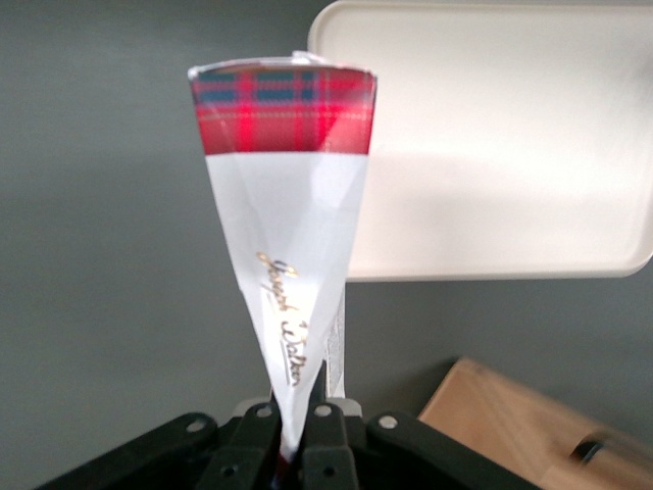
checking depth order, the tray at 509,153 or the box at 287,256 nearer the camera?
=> box
